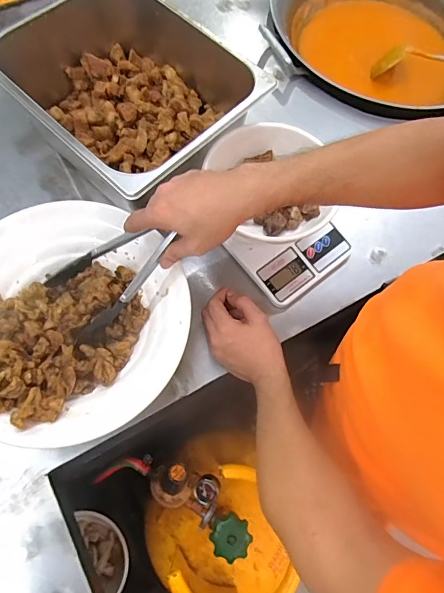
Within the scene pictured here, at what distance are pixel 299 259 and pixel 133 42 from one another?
1.543ft

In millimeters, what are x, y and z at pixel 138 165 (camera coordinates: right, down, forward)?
(-127, -201, 619)

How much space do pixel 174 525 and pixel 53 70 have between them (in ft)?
2.63

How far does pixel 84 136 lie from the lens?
0.64 m

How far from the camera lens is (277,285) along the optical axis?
22.63 inches

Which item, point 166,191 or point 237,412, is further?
point 237,412

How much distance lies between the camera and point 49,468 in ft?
1.65

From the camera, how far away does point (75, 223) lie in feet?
1.75

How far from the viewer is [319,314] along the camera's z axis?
1.893 feet

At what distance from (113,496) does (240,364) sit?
537mm

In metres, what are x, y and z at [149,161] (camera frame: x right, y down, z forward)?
(-0.109, -0.204, 0.612)

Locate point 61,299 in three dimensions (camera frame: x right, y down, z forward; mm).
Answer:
(-213, 3, 548)

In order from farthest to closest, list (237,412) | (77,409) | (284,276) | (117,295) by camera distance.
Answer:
(237,412) → (284,276) → (117,295) → (77,409)

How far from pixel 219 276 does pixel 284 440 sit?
10.62 inches

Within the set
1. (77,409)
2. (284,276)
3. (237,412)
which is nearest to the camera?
(77,409)

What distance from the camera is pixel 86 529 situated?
823mm

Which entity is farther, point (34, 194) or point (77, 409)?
point (34, 194)

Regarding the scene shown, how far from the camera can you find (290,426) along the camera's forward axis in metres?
0.42

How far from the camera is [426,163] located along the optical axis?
35.7 centimetres

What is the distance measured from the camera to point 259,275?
57.3 centimetres

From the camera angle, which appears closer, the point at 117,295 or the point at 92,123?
the point at 117,295

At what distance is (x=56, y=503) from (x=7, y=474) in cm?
7.0

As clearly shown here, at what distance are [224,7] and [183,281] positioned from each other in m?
0.63
